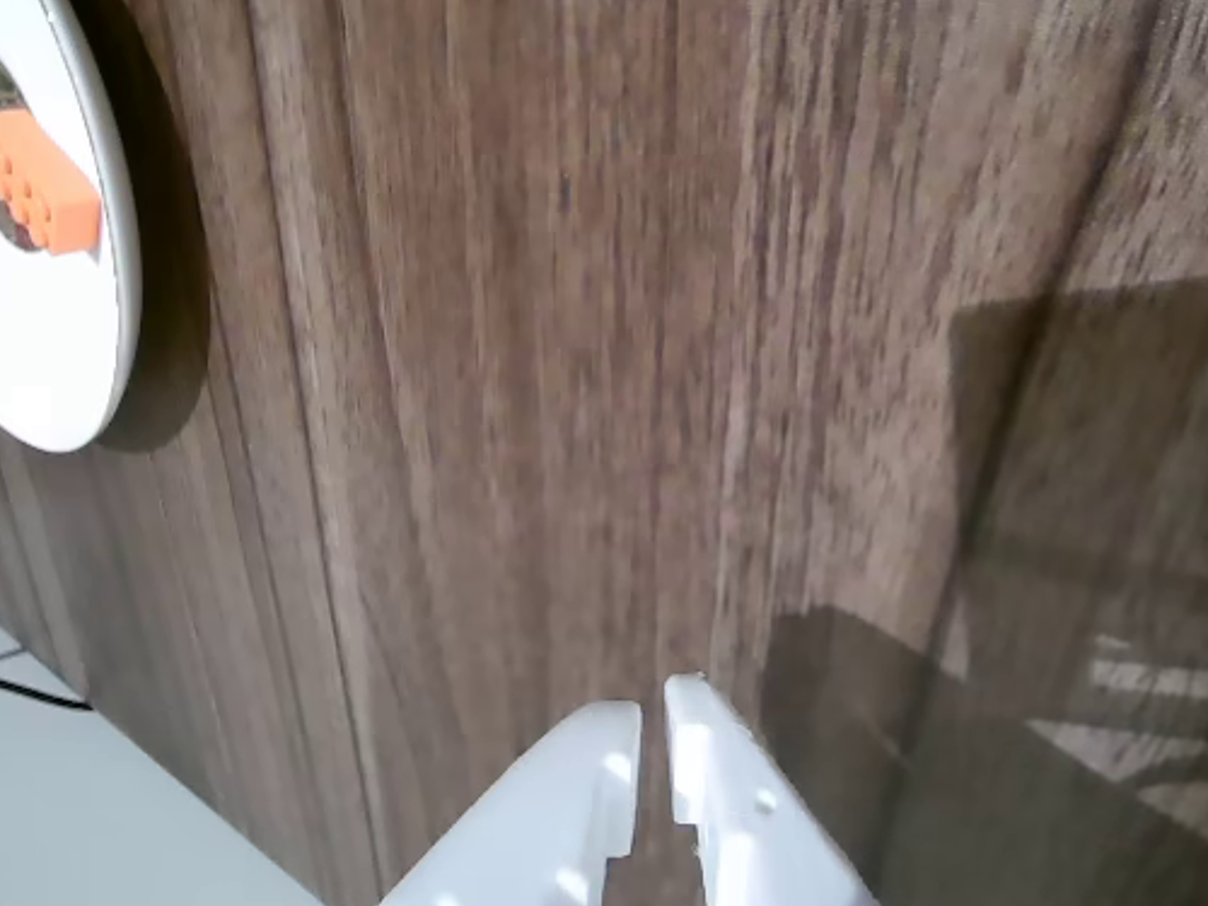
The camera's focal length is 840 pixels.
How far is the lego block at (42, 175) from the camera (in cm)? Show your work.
Real size: about 1.9 cm
Opposite edges: (10, 204), (67, 155)
Size in pixels = sqrt((67 - 10)^2 + (204 - 155)^2) = 75 px
Depth = focal length * real size / size in pixels = 840 * 1.9 / 75 = 21.3 cm
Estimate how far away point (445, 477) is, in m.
0.178
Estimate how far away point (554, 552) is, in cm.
16.5
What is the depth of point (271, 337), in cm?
20.0
